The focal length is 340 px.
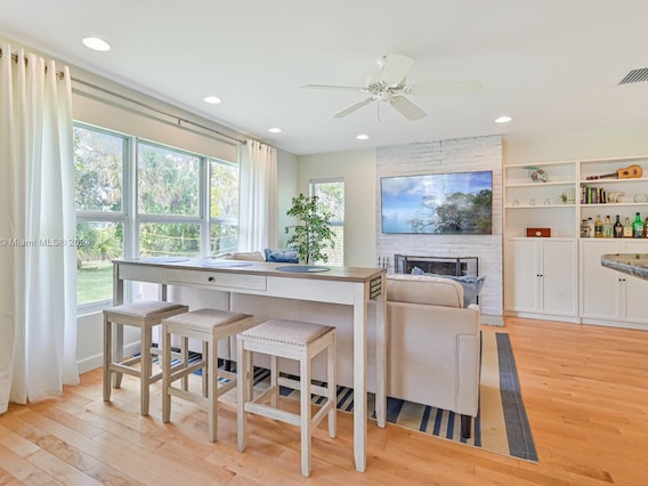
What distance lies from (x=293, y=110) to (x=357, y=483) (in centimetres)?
328

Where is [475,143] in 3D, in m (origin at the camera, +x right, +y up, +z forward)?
(2.04, 1.35, 4.78)

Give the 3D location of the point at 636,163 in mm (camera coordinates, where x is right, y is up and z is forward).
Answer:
(3844, 980, 4439)

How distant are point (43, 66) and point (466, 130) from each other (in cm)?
431

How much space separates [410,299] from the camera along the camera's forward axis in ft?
7.05

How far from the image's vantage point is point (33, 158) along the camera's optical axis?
2.23 metres

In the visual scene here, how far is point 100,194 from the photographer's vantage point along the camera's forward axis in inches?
115

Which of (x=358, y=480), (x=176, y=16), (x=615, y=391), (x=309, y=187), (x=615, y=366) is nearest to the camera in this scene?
(x=358, y=480)

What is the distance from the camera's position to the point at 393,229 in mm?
5294

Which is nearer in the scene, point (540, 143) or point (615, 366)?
point (615, 366)

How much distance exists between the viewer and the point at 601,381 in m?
2.74

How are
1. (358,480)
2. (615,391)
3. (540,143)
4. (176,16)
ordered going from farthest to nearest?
(540,143) → (615,391) → (176,16) → (358,480)

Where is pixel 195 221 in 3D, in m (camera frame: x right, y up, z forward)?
(-1.51, 0.25, 3.96)

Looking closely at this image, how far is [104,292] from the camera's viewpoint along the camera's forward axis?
117 inches

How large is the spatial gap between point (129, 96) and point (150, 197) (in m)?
0.94

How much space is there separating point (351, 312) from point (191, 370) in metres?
1.10

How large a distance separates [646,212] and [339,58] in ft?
14.2

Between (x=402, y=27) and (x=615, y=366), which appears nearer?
(x=402, y=27)

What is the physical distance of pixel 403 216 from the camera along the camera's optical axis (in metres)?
5.23

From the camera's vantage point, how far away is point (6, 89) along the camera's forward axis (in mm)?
2078

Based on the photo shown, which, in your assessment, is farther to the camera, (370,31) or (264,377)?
(264,377)

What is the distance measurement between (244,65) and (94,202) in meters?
1.71

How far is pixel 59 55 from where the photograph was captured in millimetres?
2439
